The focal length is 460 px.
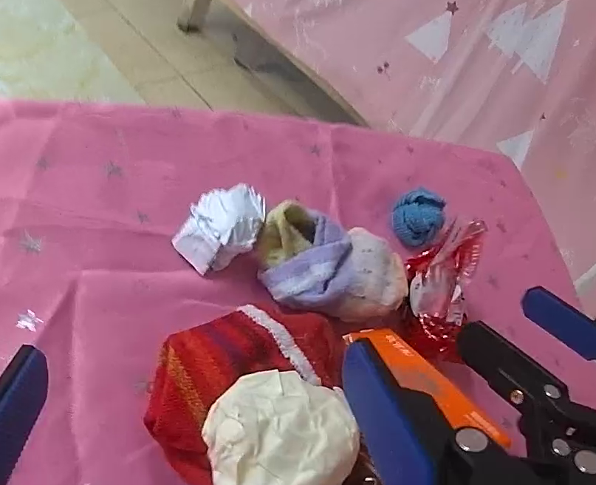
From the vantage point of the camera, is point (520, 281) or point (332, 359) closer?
point (332, 359)

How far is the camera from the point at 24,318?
16.2cm

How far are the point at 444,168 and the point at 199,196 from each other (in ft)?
0.69

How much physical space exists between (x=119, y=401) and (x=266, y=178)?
0.15 meters

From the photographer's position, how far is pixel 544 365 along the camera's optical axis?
287 mm

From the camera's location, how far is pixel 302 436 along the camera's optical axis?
5.28 inches

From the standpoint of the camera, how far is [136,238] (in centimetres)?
20.5

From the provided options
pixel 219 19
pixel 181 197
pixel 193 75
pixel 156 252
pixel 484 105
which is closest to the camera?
pixel 156 252

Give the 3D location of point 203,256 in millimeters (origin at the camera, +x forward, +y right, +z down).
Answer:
(203, -43, 7)

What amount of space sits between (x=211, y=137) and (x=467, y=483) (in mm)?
235

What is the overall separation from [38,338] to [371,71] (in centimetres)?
121.5

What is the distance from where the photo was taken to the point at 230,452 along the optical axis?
0.425 feet

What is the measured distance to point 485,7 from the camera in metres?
0.98

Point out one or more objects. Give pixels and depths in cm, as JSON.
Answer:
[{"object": "white crumpled paper", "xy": [221, 226], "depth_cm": 19.3}, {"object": "red foil wrapper", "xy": [444, 280], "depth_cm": 21.9}, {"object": "red knit sock", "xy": [227, 365], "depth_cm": 16.2}, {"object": "cream crumpled paper ball", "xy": [282, 446], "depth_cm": 13.1}]

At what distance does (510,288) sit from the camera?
31.1cm

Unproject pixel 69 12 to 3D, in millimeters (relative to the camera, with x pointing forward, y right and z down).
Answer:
(1431, -842, -905)

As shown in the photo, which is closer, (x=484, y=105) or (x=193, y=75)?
(x=484, y=105)

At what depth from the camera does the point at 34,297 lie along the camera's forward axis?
0.17 metres
